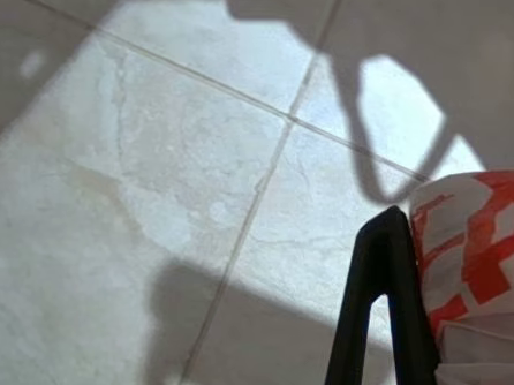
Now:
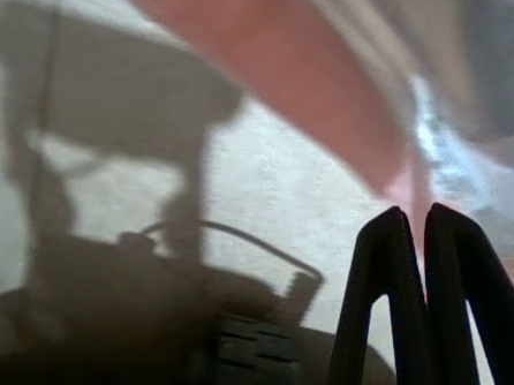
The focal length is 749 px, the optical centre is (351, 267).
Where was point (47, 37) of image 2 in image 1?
[208, 301]
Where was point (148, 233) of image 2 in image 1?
out of view
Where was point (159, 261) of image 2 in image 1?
out of view
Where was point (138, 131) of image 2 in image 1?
out of view
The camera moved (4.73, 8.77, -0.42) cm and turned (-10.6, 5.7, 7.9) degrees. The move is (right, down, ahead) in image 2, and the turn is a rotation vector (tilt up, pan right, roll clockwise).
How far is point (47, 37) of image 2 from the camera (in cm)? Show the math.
Same point in image 1: (208, 301)
Lens distortion: small
With the camera's turn undone = (208, 301) rotated by (10.6, -5.7, -7.9) degrees = (124, 187)
Shift in y = 187 − 37 = 150 px
Pixels from centre = 187 − 267 = -80 px
Depth = (focal length × move down − pixels from centre × move ahead) / shift = (749 × 8.77 − (-80) × (-0.42)) / 150 = (6568.73 − 33.6) / 150 = 6535.13 / 150 = 43.6 cm
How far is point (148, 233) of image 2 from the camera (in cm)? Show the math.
Same point in image 1: out of view, so can't triangulate
Depth ≈ 52.8 cm
